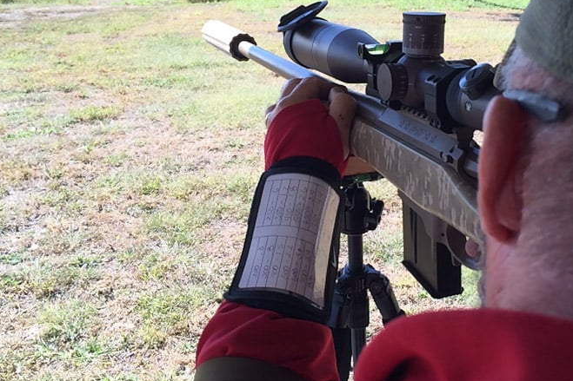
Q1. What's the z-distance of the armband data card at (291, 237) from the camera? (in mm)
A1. 673 millimeters or so.

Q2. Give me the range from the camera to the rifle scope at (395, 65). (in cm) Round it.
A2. It's 76 centimeters away.

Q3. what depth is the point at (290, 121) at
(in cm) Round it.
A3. I'd say 77 centimeters.

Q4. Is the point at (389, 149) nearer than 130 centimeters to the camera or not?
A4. yes

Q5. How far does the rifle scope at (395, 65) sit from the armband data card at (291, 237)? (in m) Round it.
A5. It comes to 0.18 meters.

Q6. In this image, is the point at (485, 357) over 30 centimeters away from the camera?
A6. yes

